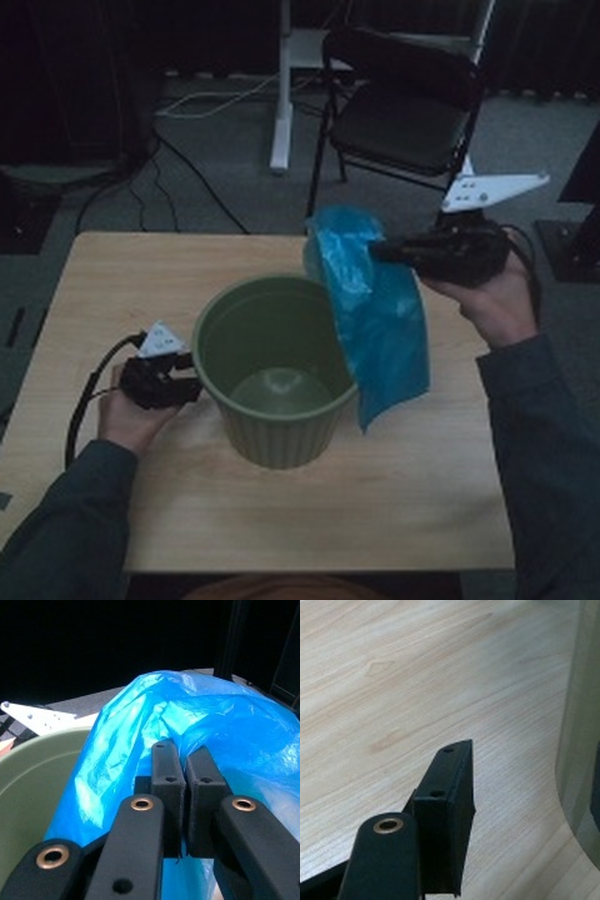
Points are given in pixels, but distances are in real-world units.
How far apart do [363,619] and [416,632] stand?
0.144ft

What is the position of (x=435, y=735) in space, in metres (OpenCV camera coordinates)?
(-0.008, -0.008, 0.201)

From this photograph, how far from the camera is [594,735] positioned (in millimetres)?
110

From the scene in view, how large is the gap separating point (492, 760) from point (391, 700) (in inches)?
3.02

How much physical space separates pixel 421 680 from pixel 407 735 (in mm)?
46

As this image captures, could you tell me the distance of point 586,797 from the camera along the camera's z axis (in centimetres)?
13.3

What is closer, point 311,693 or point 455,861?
point 455,861

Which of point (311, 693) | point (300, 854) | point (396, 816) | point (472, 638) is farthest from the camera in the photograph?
point (472, 638)

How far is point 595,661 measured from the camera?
0.308ft

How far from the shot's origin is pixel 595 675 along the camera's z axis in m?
0.10

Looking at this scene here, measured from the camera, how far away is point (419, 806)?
7.8 centimetres

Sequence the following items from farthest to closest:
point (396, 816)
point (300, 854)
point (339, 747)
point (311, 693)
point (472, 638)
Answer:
point (472, 638)
point (311, 693)
point (339, 747)
point (300, 854)
point (396, 816)

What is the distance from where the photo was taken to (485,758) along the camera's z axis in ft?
0.62

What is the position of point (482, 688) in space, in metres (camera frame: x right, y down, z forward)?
(0.021, -0.040, 0.222)

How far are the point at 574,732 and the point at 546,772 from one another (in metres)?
0.05

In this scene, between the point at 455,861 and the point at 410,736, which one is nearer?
the point at 455,861

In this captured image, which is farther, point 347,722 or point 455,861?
point 347,722

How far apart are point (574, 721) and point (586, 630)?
0.04 m

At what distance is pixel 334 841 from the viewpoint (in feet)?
0.55

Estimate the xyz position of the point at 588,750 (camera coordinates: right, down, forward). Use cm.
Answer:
(5.1, 0.0, 11.9)

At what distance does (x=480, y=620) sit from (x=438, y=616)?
3.3 centimetres

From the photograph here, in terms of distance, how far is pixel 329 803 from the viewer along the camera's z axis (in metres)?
0.18

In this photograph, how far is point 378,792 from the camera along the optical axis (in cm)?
18.1
